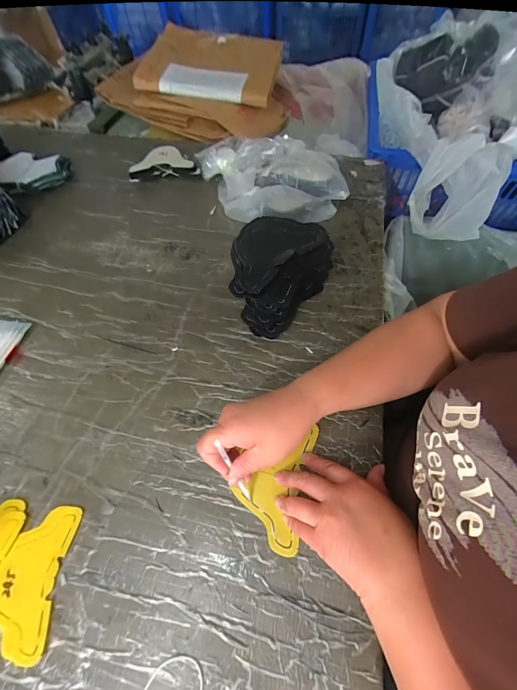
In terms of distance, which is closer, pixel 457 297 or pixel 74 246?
pixel 457 297

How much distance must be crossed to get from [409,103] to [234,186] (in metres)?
0.46

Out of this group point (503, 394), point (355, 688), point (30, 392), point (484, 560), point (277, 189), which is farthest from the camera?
point (277, 189)

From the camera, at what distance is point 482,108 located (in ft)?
2.25

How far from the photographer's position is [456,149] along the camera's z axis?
57.5 centimetres

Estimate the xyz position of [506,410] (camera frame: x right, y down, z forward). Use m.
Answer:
(0.177, 0.047, 0.214)

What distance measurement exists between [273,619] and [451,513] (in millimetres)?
204

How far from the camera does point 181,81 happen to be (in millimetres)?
703

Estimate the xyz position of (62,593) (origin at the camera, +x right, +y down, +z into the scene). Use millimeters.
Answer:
(-201, 254, 306)

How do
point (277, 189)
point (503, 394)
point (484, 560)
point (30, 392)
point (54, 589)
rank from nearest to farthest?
1. point (484, 560)
2. point (503, 394)
3. point (54, 589)
4. point (30, 392)
5. point (277, 189)

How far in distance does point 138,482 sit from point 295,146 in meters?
0.63

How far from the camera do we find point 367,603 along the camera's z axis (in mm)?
245

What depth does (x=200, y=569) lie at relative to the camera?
31.3 cm

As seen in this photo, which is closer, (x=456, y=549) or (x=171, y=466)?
(x=456, y=549)

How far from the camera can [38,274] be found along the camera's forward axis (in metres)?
0.52

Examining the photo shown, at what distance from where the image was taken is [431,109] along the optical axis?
28.01 inches

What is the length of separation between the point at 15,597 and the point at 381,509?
1.235ft

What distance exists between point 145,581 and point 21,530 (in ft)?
0.50

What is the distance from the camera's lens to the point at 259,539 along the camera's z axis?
0.32 metres

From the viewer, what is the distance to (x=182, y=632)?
0.29 metres

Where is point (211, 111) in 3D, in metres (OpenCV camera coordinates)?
(-0.111, -0.549, 0.705)

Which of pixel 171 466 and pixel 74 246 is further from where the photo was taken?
pixel 74 246

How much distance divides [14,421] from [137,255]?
12.51 inches
